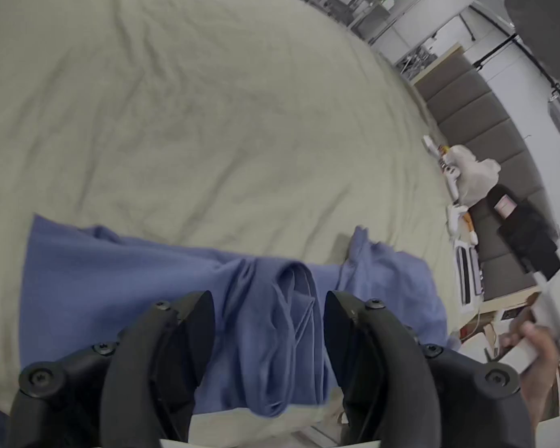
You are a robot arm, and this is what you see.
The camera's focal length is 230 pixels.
[INFO] the spot at pixel (x=353, y=139) vs the spot at pixel (x=264, y=109) farther: The spot at pixel (x=353, y=139).
[INFO] the spot at pixel (x=136, y=160) camera range: 163 millimeters.
[INFO] which nearer the spot at pixel (x=95, y=207) or the spot at pixel (x=163, y=16): The spot at pixel (x=95, y=207).
[INFO] the spot at pixel (x=326, y=236) distance from viewpoint: 257 millimeters.
